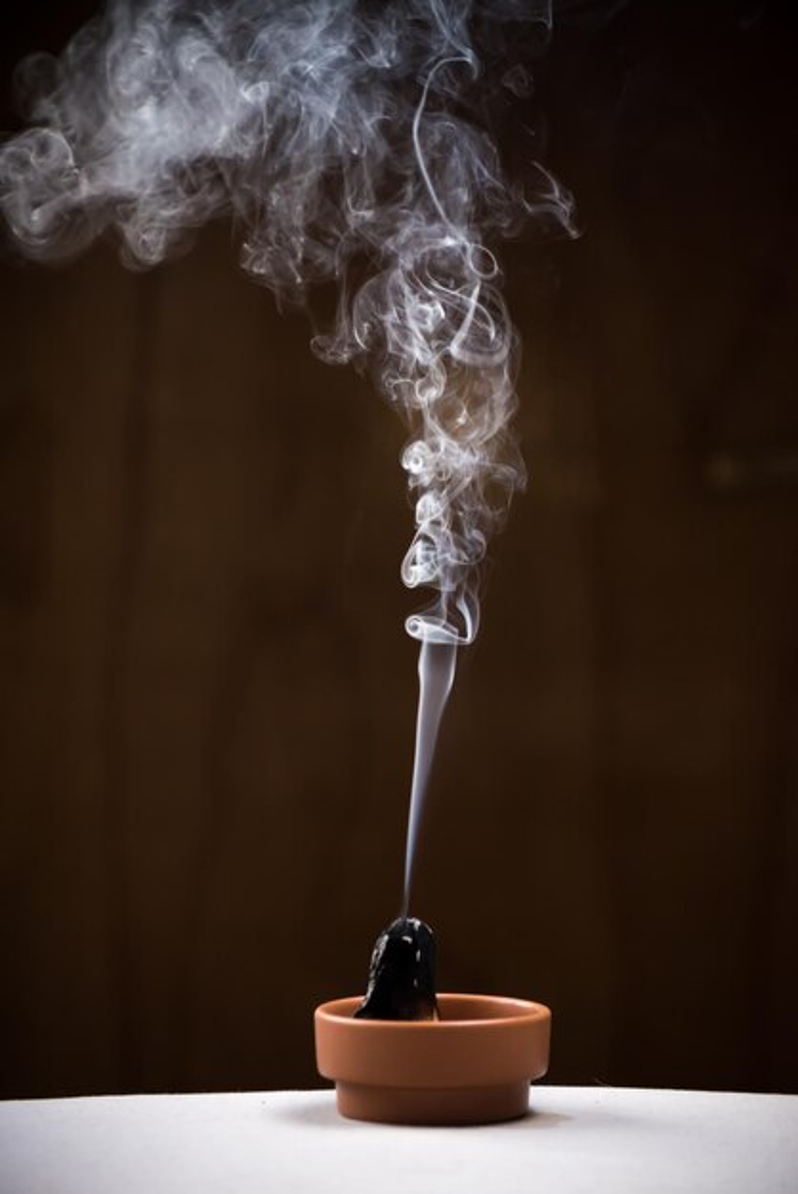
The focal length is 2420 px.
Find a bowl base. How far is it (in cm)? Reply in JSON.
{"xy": [434, 1103], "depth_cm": 72.3}
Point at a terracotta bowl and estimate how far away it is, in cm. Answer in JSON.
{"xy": [436, 1061], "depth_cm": 71.8}
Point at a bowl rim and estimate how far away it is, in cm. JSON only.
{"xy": [472, 1023], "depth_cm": 72.3}
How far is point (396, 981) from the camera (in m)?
0.75
